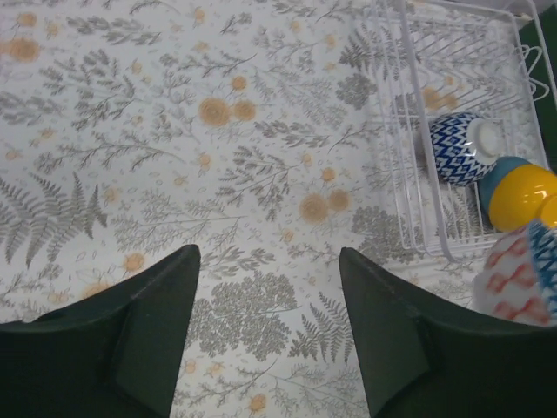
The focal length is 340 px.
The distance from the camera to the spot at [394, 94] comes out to 53 cm.
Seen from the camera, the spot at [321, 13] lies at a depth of 51 cm.
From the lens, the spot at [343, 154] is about 49 cm away.
